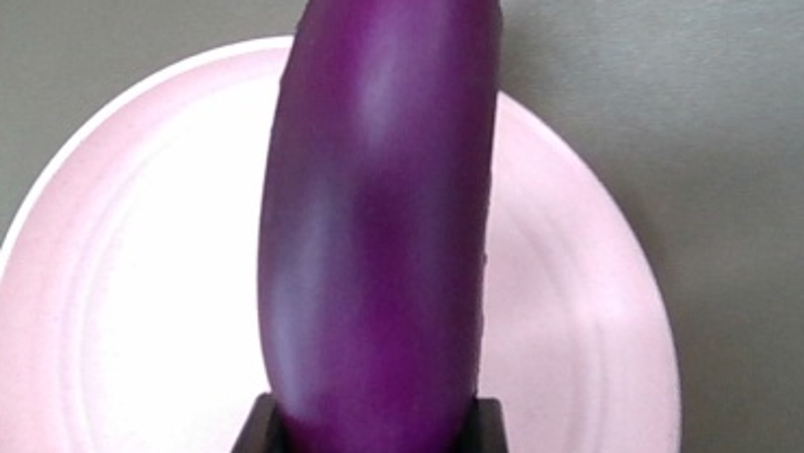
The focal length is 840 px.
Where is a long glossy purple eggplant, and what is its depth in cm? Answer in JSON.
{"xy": [375, 183], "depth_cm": 12.3}
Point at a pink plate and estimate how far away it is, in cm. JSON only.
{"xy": [122, 367], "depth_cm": 25.3}
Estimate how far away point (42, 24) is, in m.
0.27
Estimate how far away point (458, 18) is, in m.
0.13
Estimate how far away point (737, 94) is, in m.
0.24
